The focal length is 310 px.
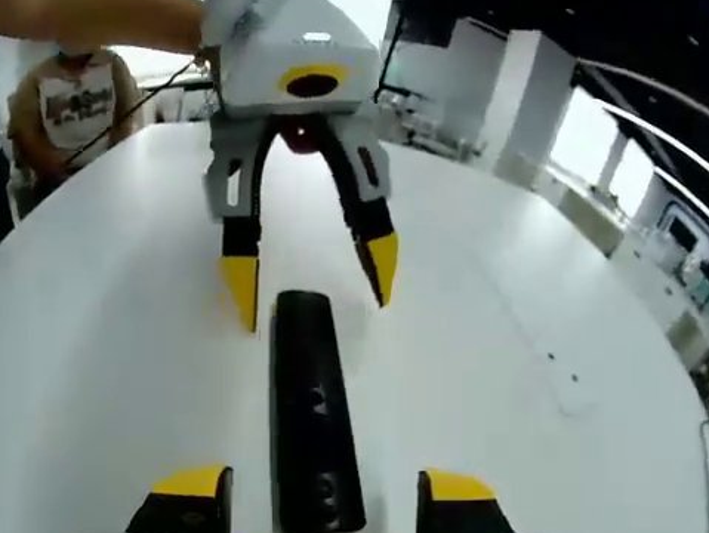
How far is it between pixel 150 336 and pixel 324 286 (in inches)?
5.36

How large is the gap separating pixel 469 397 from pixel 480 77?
394.6 centimetres

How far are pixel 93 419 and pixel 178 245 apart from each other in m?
0.171

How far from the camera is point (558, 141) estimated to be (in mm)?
3117

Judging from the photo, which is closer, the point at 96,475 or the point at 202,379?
the point at 96,475

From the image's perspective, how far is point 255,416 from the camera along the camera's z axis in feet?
0.478

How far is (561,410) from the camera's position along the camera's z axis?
200mm

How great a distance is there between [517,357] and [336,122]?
230mm

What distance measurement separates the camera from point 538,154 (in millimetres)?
3146

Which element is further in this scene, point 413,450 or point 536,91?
point 536,91

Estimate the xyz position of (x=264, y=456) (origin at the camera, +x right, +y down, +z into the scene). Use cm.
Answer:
(-4.4, 9.3, 12.9)

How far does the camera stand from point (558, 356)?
256mm

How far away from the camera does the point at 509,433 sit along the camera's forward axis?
0.174m

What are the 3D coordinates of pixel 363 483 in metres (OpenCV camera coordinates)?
(0.007, 0.107, 0.130)

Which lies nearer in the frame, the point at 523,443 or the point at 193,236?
the point at 523,443

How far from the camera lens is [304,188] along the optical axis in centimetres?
39.9

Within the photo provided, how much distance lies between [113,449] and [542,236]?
0.690 m

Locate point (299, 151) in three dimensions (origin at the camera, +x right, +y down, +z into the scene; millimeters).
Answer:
(-36, -80, 204)

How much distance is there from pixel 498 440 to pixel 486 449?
0.044 feet

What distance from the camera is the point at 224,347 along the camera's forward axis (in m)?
0.176

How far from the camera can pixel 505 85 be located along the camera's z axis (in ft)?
9.417

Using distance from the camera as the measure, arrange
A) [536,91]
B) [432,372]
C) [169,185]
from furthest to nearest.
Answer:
[536,91]
[169,185]
[432,372]

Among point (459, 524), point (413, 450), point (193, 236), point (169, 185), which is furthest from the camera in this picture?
point (169, 185)
